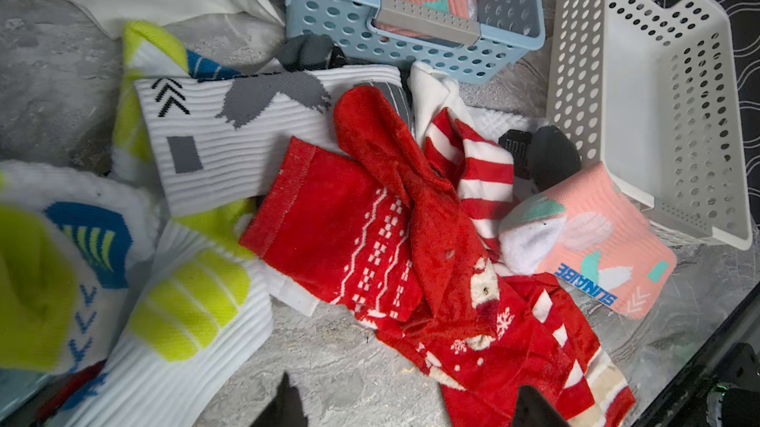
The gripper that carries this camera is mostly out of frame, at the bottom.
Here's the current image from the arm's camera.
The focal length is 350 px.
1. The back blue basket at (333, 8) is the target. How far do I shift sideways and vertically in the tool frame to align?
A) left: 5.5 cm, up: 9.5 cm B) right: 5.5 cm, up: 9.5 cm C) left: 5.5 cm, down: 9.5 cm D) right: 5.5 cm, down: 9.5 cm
A
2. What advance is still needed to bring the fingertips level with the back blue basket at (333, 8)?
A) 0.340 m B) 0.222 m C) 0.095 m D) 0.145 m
B
